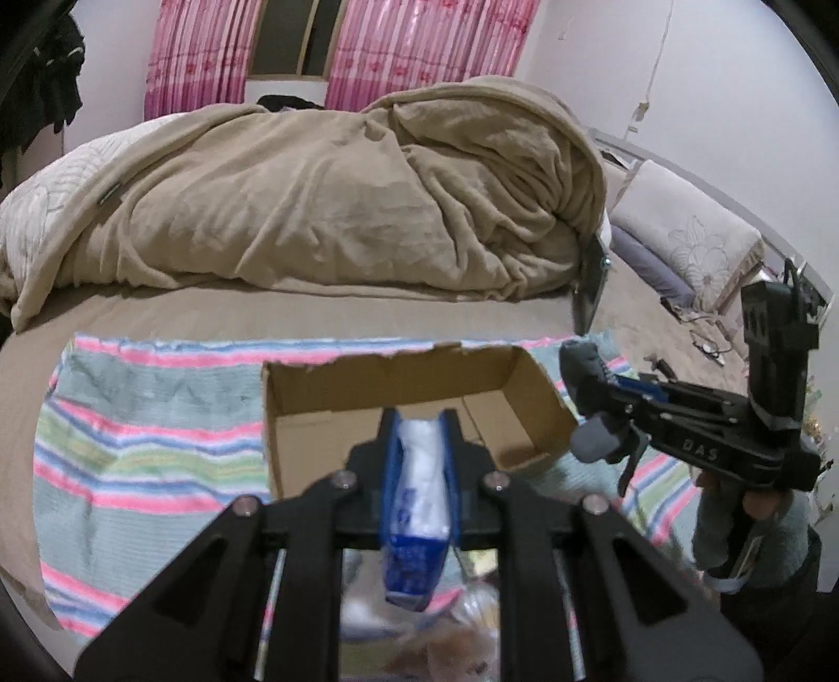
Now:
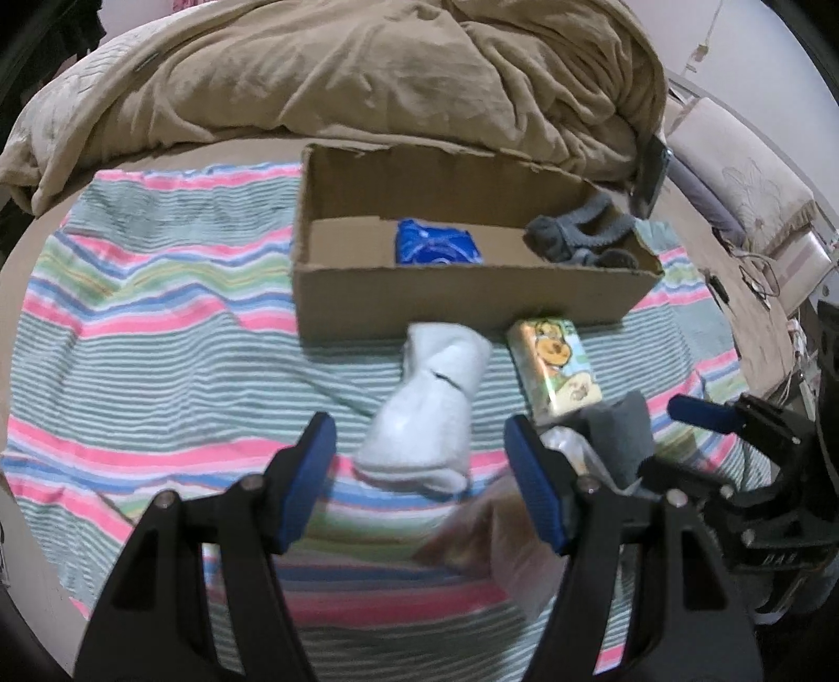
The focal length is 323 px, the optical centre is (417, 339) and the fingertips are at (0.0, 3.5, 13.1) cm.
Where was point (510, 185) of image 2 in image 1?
[442, 371]
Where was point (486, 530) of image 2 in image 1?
[425, 657]
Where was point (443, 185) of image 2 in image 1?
[383, 380]
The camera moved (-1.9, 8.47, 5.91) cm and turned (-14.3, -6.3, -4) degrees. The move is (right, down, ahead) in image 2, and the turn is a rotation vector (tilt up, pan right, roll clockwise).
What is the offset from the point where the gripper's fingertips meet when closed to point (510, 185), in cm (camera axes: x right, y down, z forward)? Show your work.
Same point in image 1: (442, 371)
Lens distortion: too large to triangulate
Depth by eye ≈ 24.0 cm
Right of the camera ≈ 7.8 cm
Down from the camera ≈ -12.9 cm
Offset = (right, down, depth) - fingertips = (7.8, -12.9, 24.0) - (0.0, 3.5, 13.1) = (7.8, -16.4, 10.9) cm
Between the fingers? no
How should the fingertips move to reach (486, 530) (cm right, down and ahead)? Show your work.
Same point in image 1: (425, 657)
Lens distortion: too large to triangulate
Depth by eye ≈ 11.5 cm
Right of the camera ≈ 2.9 cm
Down from the camera ≈ 7.9 cm
Offset = (right, down, depth) - fingertips = (2.9, 7.9, 11.5) - (0.0, 3.5, 13.1) = (2.9, 4.4, -1.6) cm
Between the fingers? no
